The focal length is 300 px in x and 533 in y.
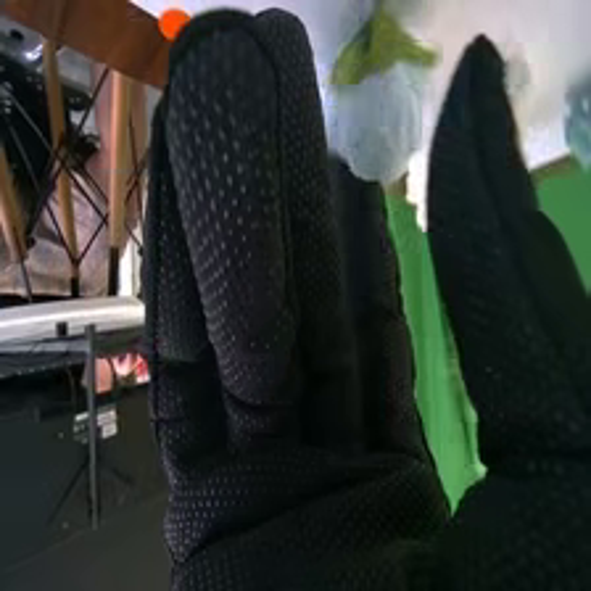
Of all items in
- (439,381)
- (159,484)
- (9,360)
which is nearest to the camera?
(9,360)

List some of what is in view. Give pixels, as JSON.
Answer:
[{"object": "pale blue bloom", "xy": [375, 122]}]

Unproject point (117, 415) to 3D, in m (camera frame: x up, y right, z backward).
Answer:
(-0.160, -0.422, -0.689)

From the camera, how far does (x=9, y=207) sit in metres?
0.643

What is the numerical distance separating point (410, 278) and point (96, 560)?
1.180m

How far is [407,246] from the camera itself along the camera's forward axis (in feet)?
4.244

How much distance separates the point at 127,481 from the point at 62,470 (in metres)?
0.126

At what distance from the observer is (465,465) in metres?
1.135

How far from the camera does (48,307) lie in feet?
1.596

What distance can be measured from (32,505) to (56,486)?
37 millimetres

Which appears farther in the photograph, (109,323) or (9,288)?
(9,288)

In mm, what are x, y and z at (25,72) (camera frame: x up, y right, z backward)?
(377, -828, -897)

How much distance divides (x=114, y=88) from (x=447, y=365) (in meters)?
1.205

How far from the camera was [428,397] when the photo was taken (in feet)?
4.025

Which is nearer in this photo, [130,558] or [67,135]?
[130,558]

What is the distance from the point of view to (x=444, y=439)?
3.888 ft

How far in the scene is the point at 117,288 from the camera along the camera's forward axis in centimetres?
70.5

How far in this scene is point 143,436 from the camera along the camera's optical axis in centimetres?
72.0
